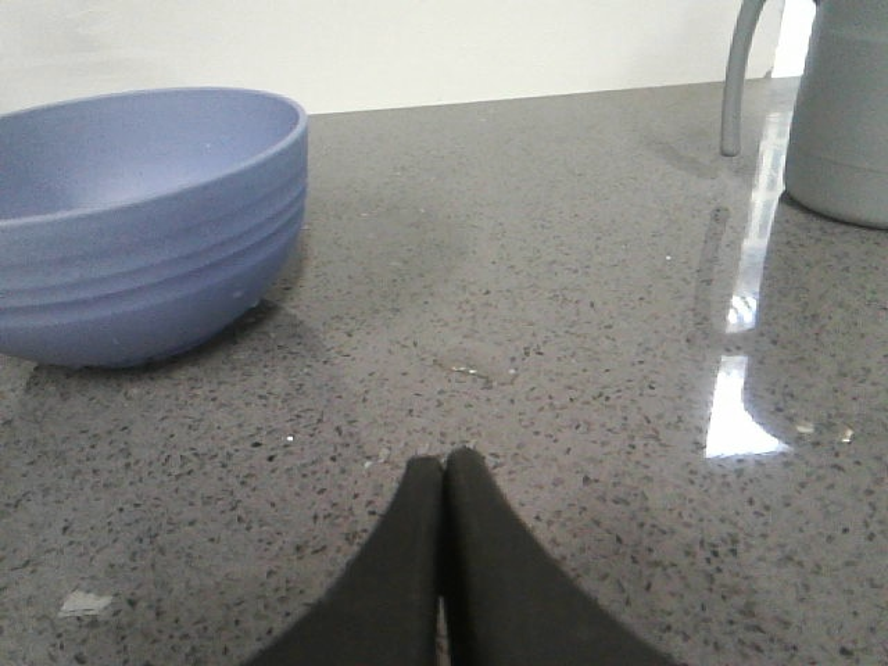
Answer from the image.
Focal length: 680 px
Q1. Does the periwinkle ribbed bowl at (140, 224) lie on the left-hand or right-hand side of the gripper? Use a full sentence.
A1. From the hand's current position, the periwinkle ribbed bowl at (140, 224) is to the left.

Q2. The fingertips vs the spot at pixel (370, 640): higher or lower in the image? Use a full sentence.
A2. The fingertips are higher in the image.

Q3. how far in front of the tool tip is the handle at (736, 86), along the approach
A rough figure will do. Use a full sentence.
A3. The handle at (736, 86) lies ahead of the gripper tips, along the gripper axis, by 245 millimetres.

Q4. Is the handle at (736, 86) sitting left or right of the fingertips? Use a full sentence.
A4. With the gripper as reference, the handle at (736, 86) sits to the right.

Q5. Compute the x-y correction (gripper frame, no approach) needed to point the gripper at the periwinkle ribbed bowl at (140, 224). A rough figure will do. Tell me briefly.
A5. Move 84 millimetres left and 29 millimetres up.

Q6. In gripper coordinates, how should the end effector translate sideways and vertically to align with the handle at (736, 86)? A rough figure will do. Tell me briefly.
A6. You'd move 140 millimetres right and 60 millimetres up.

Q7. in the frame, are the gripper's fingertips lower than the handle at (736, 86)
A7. Yes.

